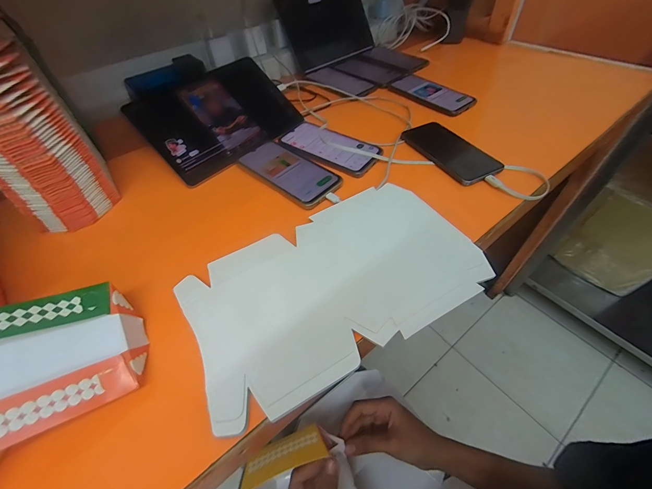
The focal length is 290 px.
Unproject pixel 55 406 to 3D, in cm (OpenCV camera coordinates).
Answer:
(-21.4, 12.8, 23.1)

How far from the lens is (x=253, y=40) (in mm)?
637

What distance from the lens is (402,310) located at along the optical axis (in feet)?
1.00

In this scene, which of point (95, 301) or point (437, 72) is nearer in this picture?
point (95, 301)

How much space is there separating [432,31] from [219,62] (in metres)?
0.58

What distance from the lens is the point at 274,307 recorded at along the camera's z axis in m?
0.32

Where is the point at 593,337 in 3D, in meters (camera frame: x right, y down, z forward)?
(0.953, 0.329, 1.039)

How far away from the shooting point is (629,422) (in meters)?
0.88

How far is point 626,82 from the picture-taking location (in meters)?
0.63

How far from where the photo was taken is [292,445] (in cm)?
34.8

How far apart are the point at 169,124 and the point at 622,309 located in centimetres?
149.7

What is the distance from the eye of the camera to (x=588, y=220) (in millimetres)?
949

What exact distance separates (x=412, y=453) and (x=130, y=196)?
517 mm

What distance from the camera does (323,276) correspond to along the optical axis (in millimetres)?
336

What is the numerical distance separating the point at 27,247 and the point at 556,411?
4.407 feet

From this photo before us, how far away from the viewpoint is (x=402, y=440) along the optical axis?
0.34 metres

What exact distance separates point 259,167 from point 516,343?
1124mm

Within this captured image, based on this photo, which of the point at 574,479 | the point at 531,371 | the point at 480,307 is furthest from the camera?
the point at 480,307

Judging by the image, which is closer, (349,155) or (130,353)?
(130,353)

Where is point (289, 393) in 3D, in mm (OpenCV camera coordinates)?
(-32, 133, 261)

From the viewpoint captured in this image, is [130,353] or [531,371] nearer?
[130,353]

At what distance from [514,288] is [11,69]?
4.766 feet

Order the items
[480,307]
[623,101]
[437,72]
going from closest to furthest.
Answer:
[623,101], [437,72], [480,307]
